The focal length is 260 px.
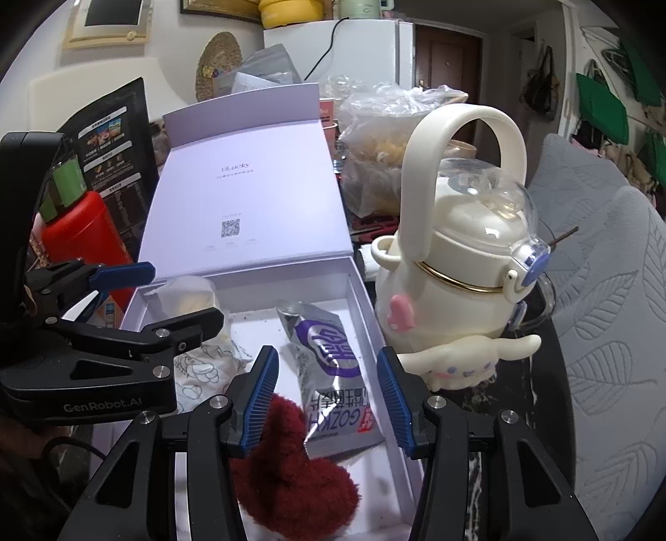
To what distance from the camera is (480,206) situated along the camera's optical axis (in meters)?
0.101

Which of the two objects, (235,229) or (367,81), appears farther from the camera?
(367,81)

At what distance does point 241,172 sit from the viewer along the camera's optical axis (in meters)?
0.259

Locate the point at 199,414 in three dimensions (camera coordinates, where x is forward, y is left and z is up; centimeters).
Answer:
(6.9, 4.2, -4.3)

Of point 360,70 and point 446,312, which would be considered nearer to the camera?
point 446,312

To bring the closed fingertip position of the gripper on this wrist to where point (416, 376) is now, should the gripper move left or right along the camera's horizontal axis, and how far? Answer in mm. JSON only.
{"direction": "right", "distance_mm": 35}

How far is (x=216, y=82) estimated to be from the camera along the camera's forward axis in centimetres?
38.9

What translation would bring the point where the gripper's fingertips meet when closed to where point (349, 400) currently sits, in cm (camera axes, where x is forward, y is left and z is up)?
(2.1, -1.3, -3.7)

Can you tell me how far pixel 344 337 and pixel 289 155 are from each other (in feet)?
0.700

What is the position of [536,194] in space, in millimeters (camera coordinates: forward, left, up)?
(527, -607, 262)

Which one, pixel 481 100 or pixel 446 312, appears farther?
pixel 481 100

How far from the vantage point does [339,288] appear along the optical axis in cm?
25.0

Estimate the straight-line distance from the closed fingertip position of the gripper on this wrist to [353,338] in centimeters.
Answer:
10.2

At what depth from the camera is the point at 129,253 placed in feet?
0.954

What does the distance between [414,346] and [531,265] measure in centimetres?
7.6

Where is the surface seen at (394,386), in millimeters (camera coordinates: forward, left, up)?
(90, -25, -39)

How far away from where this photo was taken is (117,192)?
244 millimetres

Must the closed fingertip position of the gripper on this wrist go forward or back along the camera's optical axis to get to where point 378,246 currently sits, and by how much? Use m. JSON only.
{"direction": "forward", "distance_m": 0.021}

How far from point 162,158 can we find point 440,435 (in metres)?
0.515

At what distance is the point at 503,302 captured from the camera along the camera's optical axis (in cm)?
11.0

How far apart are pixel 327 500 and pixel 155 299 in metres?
0.235

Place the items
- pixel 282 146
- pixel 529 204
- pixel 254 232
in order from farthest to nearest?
pixel 282 146 → pixel 254 232 → pixel 529 204

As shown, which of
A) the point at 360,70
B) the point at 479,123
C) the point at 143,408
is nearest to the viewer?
the point at 143,408

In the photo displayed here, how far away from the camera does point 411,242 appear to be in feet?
0.381

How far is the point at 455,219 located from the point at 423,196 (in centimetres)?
2.0

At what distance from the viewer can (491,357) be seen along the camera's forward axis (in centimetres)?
11.6

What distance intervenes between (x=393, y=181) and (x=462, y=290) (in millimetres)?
259
